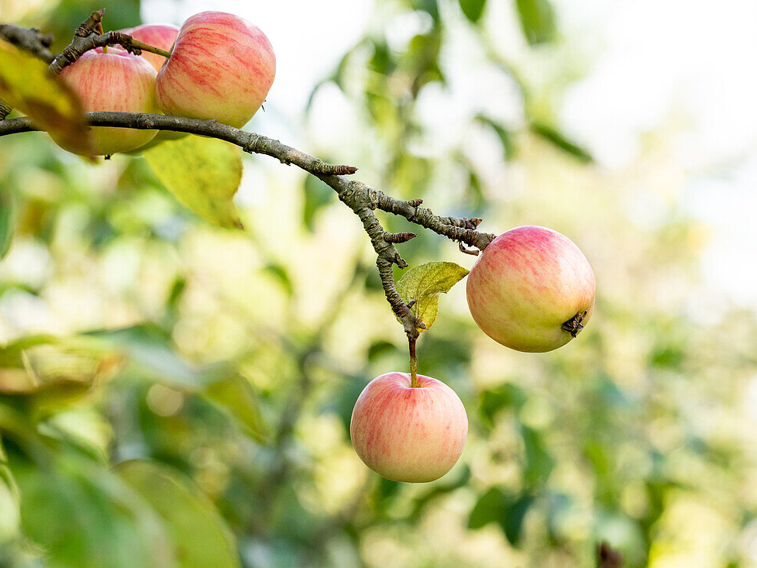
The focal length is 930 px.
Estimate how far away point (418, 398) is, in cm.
44.8
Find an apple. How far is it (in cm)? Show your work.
Position in the image: (531, 289)
Endpoints: (466, 286), (594, 293)
Size in the image = √((594 - 466)² + (293 - 286)²) = 128 px
Actual size ≈ 6.0 cm
Distance = focal length · actual size / size in the image = 930 · 6.0 / 128 = 43.6 cm
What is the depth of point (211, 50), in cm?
45.1
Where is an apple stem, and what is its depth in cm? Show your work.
Position in the image: (413, 358)
Endpoints: (412, 333), (414, 388)
Size in the image = √((414 - 412)² + (388 - 333)²) = 55 px
Actual size ≈ 2.6 cm
Distance = focal length · actual size / size in the image = 930 · 2.6 / 55 = 44.0 cm
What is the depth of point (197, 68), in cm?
44.5
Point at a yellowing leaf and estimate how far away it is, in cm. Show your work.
Position in the image: (201, 176)
Endpoints: (163, 142), (241, 222)
Size in the image = √((241 - 163)² + (222 - 142)²) = 112 px
Actual size ≈ 6.3 cm
Distance = focal length · actual size / size in the image = 930 · 6.3 / 112 = 52.3 cm
